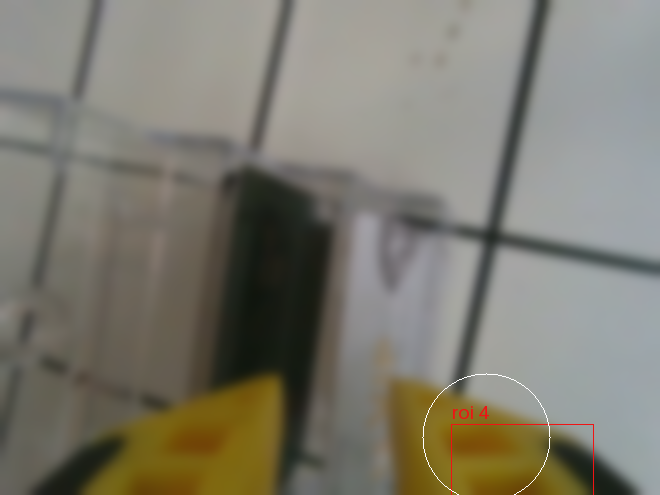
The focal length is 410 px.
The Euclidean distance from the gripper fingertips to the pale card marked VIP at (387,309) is 3.8 centimeters.
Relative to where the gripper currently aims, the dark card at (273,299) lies 1.6 centimeters to the left and 1.3 centimeters up.
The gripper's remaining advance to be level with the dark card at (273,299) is 2.1 centimeters.
